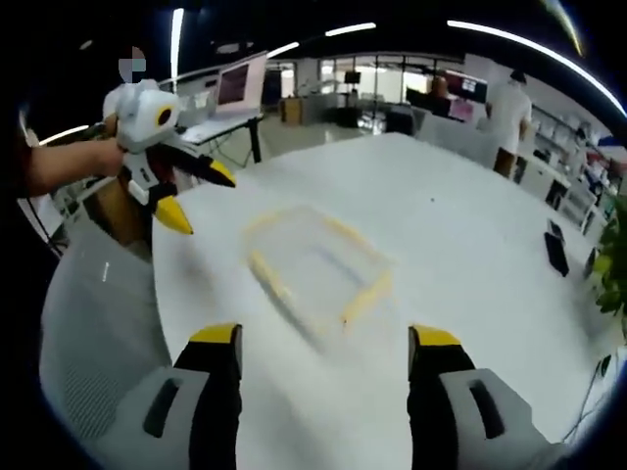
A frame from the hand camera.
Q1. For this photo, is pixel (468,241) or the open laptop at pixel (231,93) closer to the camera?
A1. pixel (468,241)

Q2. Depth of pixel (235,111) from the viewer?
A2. approximately 0.637 metres

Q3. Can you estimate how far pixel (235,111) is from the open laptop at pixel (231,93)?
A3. approximately 0.091 metres

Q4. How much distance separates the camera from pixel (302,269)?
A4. approximately 0.297 metres

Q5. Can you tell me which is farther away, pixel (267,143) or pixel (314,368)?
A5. pixel (267,143)

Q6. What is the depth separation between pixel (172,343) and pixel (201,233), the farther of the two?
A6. approximately 0.172 metres

